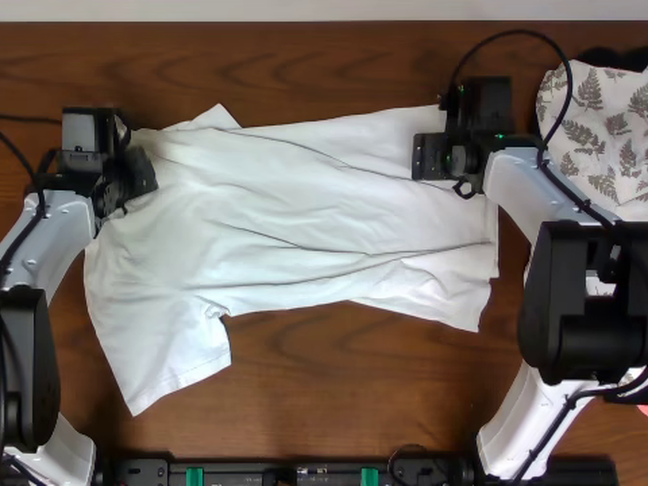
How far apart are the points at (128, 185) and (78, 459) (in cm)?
33.5
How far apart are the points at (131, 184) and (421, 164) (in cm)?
41.4
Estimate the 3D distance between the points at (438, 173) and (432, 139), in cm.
4.8
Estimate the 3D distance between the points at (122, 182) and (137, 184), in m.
0.050
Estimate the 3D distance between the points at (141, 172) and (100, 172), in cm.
12.2
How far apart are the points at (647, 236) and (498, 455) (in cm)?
28.2
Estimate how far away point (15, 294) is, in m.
0.465
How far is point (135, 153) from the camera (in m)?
0.808
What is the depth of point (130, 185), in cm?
79.8
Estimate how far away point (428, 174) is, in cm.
87.2
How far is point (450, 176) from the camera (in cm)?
87.1
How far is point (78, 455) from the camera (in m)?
0.656
